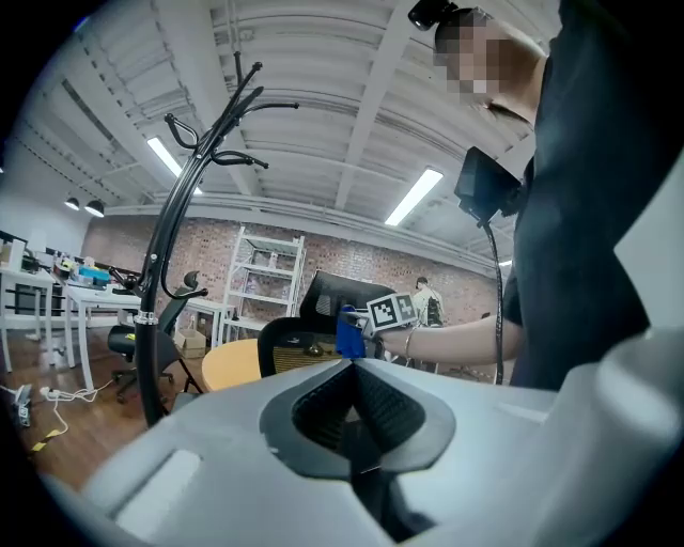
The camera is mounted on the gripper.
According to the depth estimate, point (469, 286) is three hundred seventy-five centimetres from the camera.
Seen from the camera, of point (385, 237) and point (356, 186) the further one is point (385, 237).
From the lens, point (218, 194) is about two hundred thirty-six centimetres away.
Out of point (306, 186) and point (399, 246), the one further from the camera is point (399, 246).
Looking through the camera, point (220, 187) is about two hundred fifty-five centimetres away.
